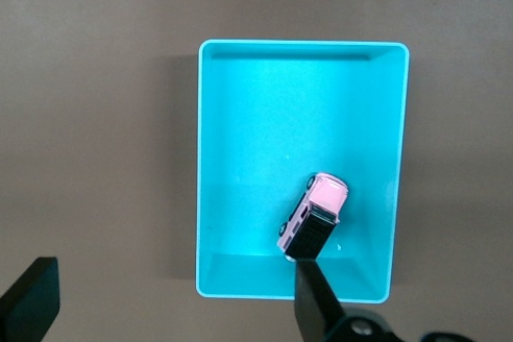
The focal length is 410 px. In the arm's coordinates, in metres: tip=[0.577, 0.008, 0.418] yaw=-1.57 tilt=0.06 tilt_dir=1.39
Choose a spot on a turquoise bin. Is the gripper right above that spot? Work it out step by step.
Turquoise bin: pixel (292, 110)
Spot straight below the gripper: (215, 132)
Offset right in the picture ≈ 0.108 m
Offset up in the picture ≈ 0.032 m
Picture right, in the arm's axes = (cos(yaw), sin(yaw)) = (cos(-1.57), sin(-1.57)) = (0.001, -1.000)
Picture up, in the arm's axes = (-sin(yaw), cos(yaw)) = (1.000, 0.001)
Move = offset right · picture right + offset up · picture up = 0.108 · (0.001, -1.000) + 0.032 · (1.000, 0.001) = (0.032, -0.108) m
Target = tip + move = (0.577, 0.008) + (0.032, -0.108) = (0.609, -0.100) m
Distance to move = √(0.032² + (-0.108)²) = 0.113 m
Lined up (within 0.02 m)? 0.113 ≥ 0.02, so no
